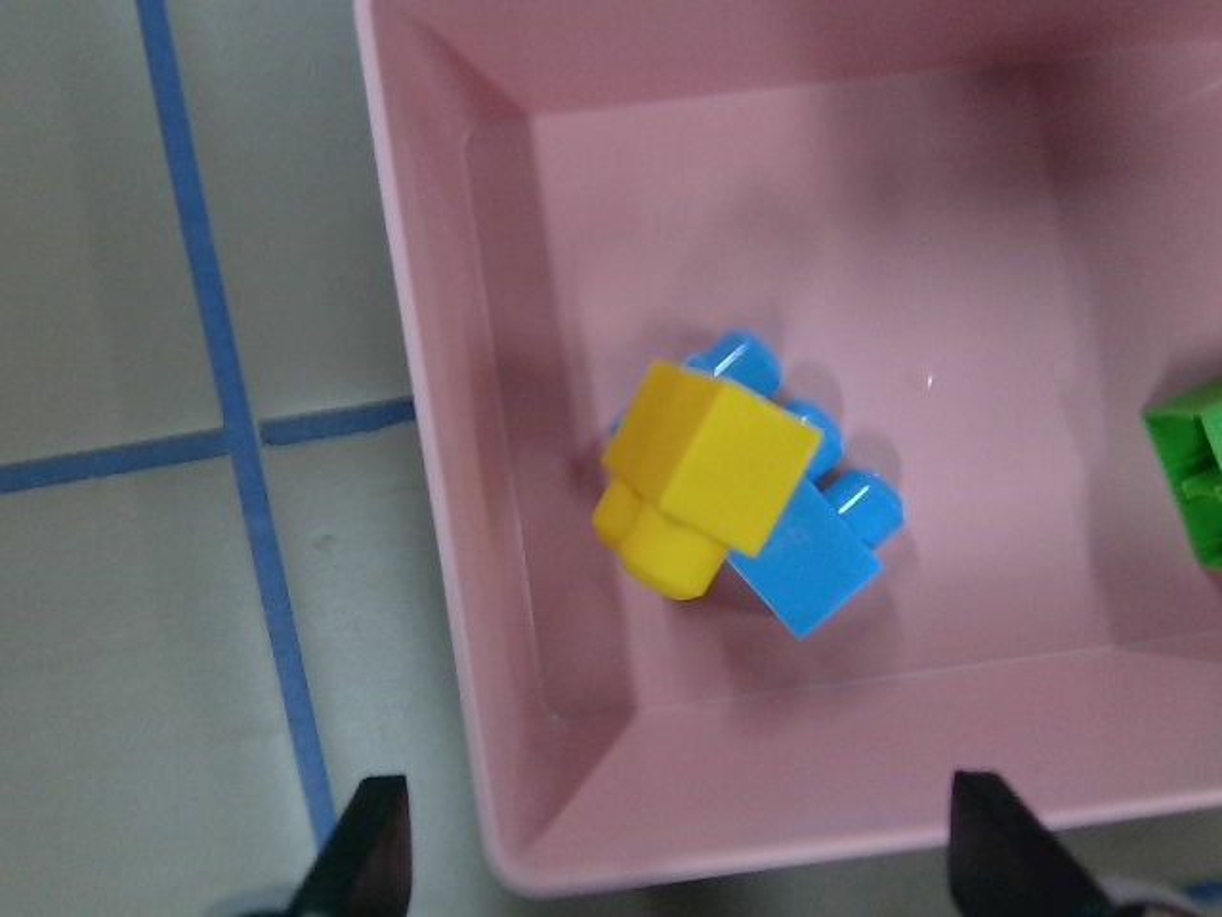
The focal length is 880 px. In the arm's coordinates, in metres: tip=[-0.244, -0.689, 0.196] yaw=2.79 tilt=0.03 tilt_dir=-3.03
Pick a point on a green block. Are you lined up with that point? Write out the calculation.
Green block: at (1186, 425)
Where the gripper would land: (636, 560)
Error right in the image ≈ 0.212 m
Error up in the image ≈ 0.053 m
Image right, in the arm's axes = (cos(yaw), sin(yaw)) = (cos(2.79), sin(2.79)) = (-0.939, 0.344)
Image up, in the arm's axes = (-sin(yaw), cos(yaw)) = (-0.344, -0.939)
Move = error right * image right + error up * image up = 0.212 * (-0.939, 0.344) + 0.053 * (-0.344, -0.939) = (-0.217, 0.023) m
Target = tip + move = (-0.244, -0.689) + (-0.217, 0.023) = (-0.461, -0.666) m
Distance to move = sqrt((-0.217)^2 + 0.023^2) = 0.218 m
Lined up (within 0.02 m)? 0.218 >= 0.02, so no
